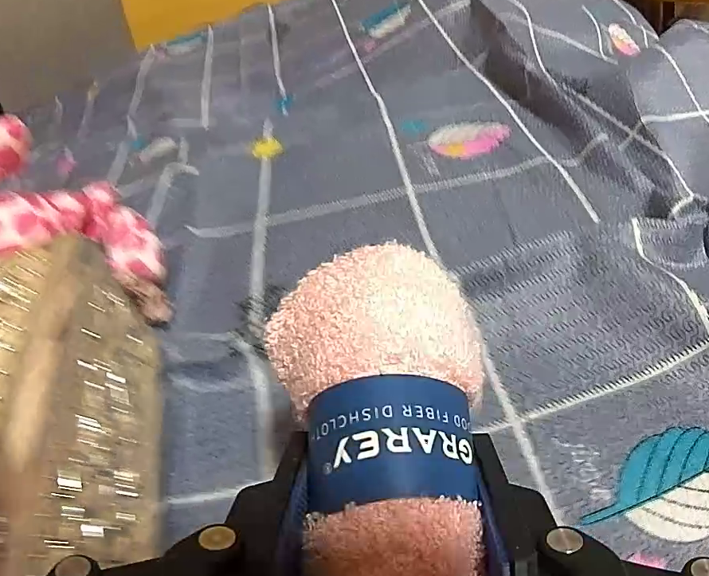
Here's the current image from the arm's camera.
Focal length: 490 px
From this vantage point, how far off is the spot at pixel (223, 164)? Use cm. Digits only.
39.5
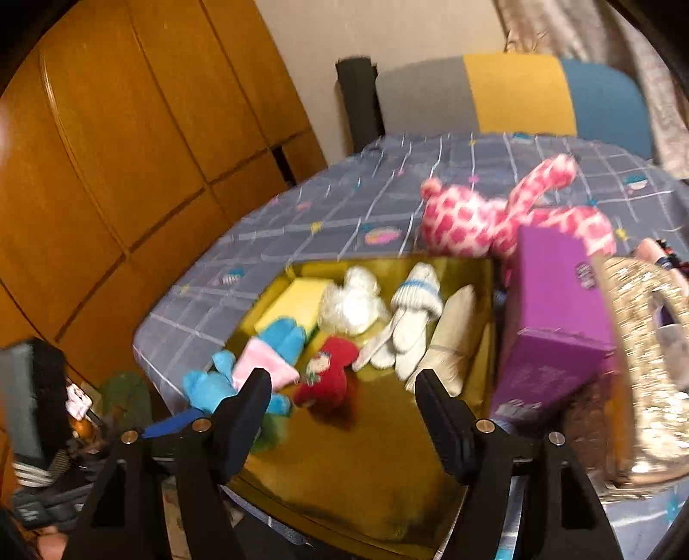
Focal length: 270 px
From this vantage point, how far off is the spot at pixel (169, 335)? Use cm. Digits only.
46.3
